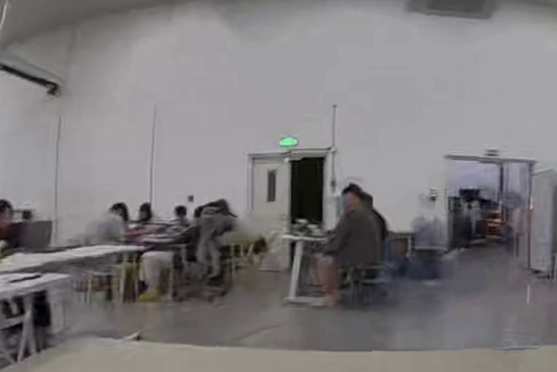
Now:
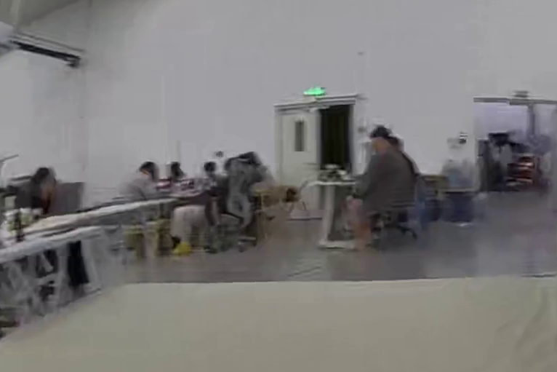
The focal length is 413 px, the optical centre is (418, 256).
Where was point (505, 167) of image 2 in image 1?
[473, 224]
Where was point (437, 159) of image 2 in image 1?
[408, 216]
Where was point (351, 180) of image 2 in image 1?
[321, 235]
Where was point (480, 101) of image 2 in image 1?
[451, 158]
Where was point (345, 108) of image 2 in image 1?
[318, 161]
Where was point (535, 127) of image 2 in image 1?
[505, 184]
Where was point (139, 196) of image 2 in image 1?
[109, 238]
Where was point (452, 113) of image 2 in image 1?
[424, 170]
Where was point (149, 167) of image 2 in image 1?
[120, 208]
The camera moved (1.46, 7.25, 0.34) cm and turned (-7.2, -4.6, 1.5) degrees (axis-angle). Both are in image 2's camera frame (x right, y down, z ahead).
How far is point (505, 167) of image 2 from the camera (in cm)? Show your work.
In image 1: (473, 224)
Lens distortion: small
With the camera's turn undone = (473, 224) rotated by (7.2, 4.6, -1.5) degrees = (507, 168)
Disparity in x = 507 - 505 = 2 px, too small to triangulate
Depth ≈ 780.8 cm
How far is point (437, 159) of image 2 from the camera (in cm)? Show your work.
In image 1: (408, 216)
Lens distortion: small
With the camera's turn undone = (408, 216) rotated by (7.2, 4.6, -1.5) degrees = (440, 162)
Disparity in x = 440 - 437 = 3 px, too small to triangulate
Depth ≈ 715.0 cm
